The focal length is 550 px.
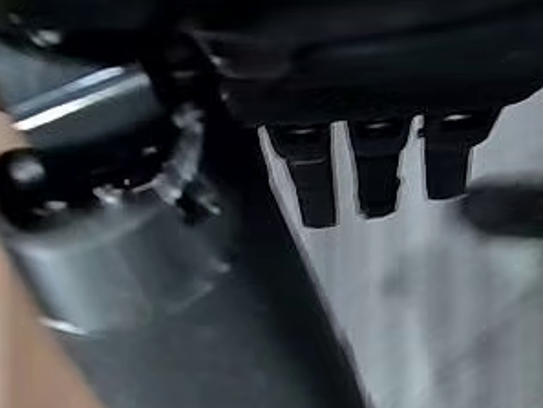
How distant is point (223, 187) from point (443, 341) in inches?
23.13

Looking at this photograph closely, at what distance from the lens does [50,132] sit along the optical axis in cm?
6.3

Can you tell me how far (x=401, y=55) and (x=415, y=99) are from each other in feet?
0.04

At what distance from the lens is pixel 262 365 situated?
0.07 metres

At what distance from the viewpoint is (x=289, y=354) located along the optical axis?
2.61 inches

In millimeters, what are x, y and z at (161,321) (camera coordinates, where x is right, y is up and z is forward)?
(-12, -13, 60)

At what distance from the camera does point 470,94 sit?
0.07 m

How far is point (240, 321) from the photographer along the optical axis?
6.3cm

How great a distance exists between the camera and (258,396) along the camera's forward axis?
0.07 m

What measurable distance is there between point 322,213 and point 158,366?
0.10 metres

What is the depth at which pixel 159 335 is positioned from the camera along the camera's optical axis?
0.06 meters

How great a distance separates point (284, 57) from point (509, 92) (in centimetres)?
3.1

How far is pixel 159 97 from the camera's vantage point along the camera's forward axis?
62mm

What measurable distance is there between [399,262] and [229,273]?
586 mm

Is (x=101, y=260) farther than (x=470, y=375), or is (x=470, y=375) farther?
(x=470, y=375)

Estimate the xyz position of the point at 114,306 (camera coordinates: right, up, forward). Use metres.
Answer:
(-0.016, -0.011, 0.059)

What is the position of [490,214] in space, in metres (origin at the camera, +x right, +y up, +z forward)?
(0.228, -0.012, 0.563)

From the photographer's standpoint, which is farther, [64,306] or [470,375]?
[470,375]

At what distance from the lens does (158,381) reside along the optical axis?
6.3 centimetres

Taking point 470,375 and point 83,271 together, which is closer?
point 83,271
